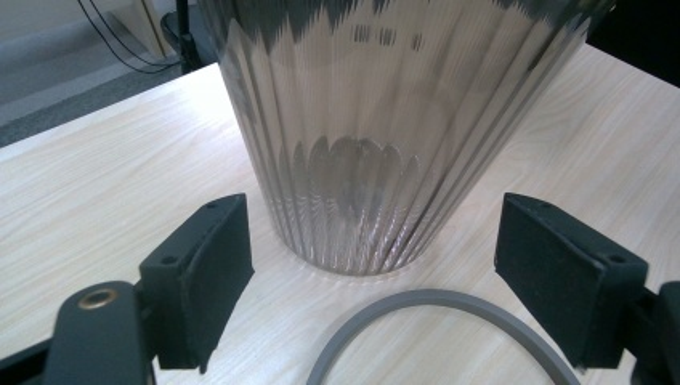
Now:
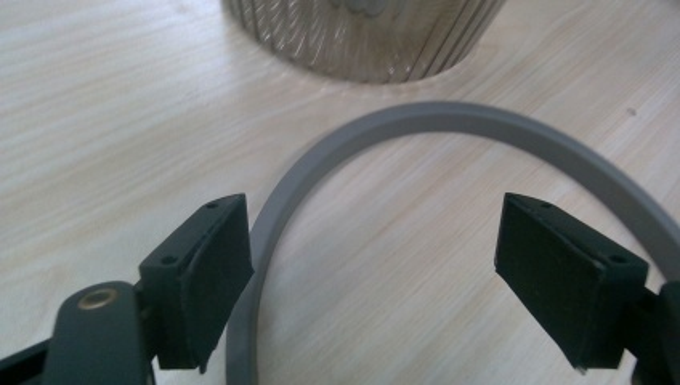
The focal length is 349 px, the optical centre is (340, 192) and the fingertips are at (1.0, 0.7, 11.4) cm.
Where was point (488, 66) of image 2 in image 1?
[448, 245]
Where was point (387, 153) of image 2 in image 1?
[380, 326]
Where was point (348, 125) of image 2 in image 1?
[356, 308]
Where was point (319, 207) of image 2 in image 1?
[339, 371]
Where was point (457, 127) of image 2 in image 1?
[426, 301]
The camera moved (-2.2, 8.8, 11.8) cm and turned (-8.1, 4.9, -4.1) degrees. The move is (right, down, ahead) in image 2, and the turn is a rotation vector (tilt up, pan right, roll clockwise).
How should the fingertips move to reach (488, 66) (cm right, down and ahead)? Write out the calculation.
Match in image 1: (448, 245)
Lens distortion: small
With the camera's turn undone = (448, 245) rotated by (8.1, -4.9, 4.1) degrees = (413, 201)
Disparity in y = 201 - 66 = 135 px
Pixels from centre = 201 - 192 = 9 px
Depth = (focal length * move down - pixels from centre * move ahead) / disparity = (349 * 8.8 - 9 * 11.8) / 135 = (3071.2 - 106.2) / 135 = 2965 / 135 = 22.0 cm
Right of the camera = (x - centre x) * depth / focal length = (488 - 340) * 22.0 / 349 = 9.3 cm
Down from the camera = (y - centre y) * depth / focal length = (66 - 192) * 22.0 / 349 = -7.9 cm
Offset = (right, down, depth) - fingertips = (9.3, -7.9, 22.0) - (1.0, 0.7, 11.4) = (8.3, -8.6, 10.6) cm
Between the fingers? no
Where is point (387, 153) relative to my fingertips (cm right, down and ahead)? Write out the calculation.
Match in image 1: (380, 326)
Lens distortion: small
With the camera's turn undone = (380, 326) rotated by (8.1, -4.9, 4.1) degrees = (341, 273)
Disparity in y = 273 - 153 = 120 px
Pixels from centre = 273 - 192 = 81 px
Depth = (focal length * move down - pixels from centre * move ahead) / disparity = (349 * 8.8 - 81 * 11.8) / 120 = (3071.2 - 955.8) / 120 = 2115.4 / 120 = 17.6 cm
Right of the camera = (x - centre x) * depth / focal length = (387 - 340) * 17.6 / 349 = 2.4 cm
Down from the camera = (y - centre y) * depth / focal length = (153 - 192) * 17.6 / 349 = -2.0 cm
Offset = (right, down, depth) - fingertips = (2.4, -2.0, 17.6) - (1.0, 0.7, 11.4) = (1.4, -2.7, 6.2) cm
Between the fingers? no
